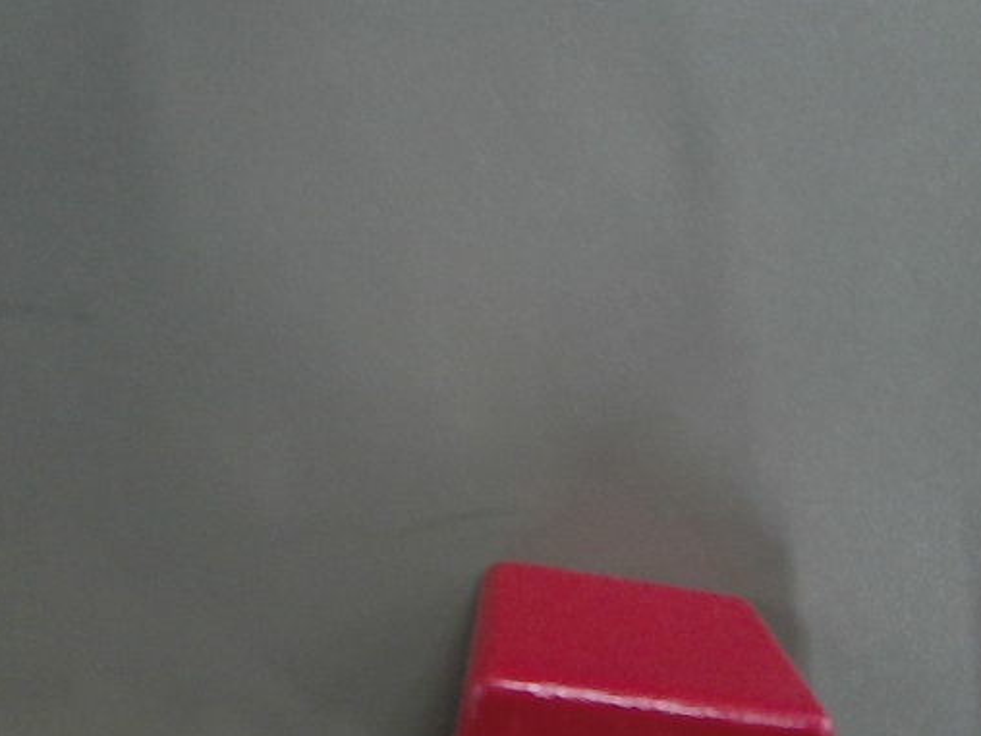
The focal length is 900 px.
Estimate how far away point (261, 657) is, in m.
0.163
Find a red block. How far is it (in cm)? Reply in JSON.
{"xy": [589, 665], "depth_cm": 12.5}
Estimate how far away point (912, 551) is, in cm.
17.4
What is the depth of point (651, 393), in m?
0.169
